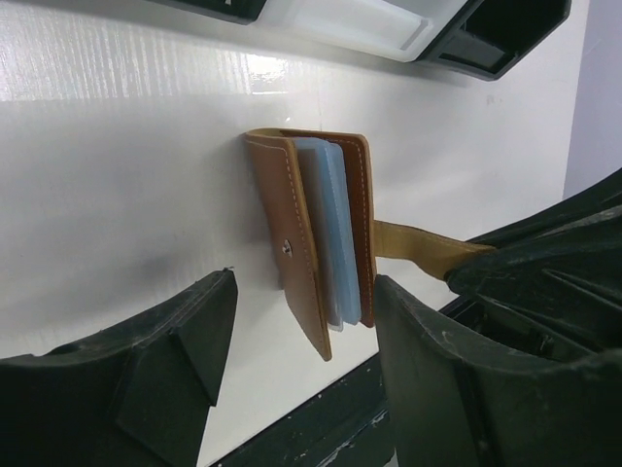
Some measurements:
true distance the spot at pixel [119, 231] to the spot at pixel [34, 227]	3 centimeters.
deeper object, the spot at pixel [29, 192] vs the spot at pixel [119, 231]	The spot at pixel [119, 231].
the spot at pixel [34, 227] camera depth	16 centimeters.
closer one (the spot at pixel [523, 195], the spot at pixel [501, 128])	The spot at pixel [501, 128].
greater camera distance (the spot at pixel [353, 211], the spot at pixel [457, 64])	The spot at pixel [457, 64].
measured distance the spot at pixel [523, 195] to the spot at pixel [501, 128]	12 centimeters.
